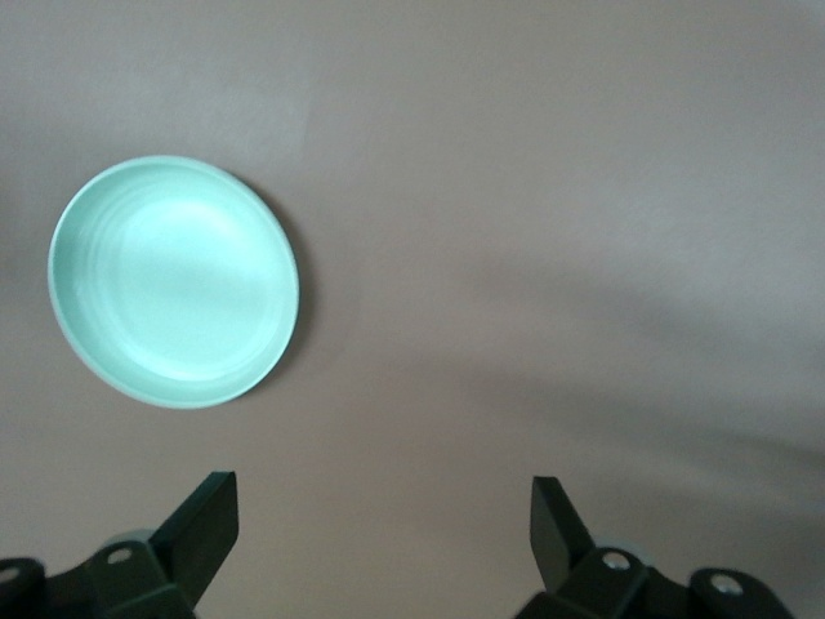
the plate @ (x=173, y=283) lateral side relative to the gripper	Left.
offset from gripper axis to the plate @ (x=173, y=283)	Left: 19 centimetres; up: 7 centimetres.
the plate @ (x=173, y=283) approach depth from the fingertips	26 centimetres.
